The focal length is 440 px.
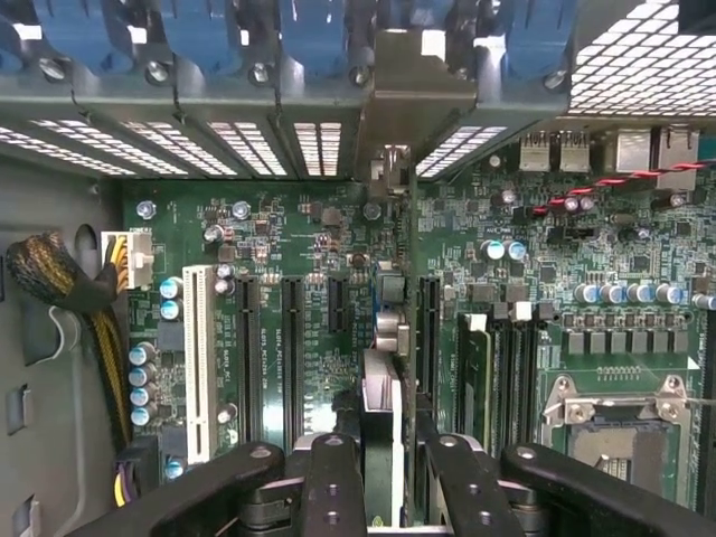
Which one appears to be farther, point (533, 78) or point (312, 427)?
point (312, 427)

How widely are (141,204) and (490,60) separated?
160 mm

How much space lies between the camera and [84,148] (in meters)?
0.13

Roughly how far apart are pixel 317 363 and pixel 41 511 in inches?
4.44

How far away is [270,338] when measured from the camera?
0.20 m

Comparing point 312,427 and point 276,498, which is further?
point 312,427

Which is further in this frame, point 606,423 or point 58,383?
point 606,423

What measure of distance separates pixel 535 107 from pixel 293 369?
14.9cm

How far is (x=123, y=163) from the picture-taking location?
0.16 m

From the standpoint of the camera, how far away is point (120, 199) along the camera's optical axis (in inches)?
7.60

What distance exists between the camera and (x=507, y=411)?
0.681 feet

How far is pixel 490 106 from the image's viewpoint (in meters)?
0.09

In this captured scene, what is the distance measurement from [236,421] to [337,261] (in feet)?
0.29

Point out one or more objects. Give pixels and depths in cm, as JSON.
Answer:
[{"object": "gpu", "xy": [382, 430], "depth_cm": 11.9}]

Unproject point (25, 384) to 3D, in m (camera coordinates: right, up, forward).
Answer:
(-0.109, -0.036, 0.143)

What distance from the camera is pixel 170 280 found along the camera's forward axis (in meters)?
0.19

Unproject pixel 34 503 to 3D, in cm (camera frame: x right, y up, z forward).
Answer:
(-10.9, -7.8, 14.8)

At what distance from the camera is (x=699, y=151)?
197mm
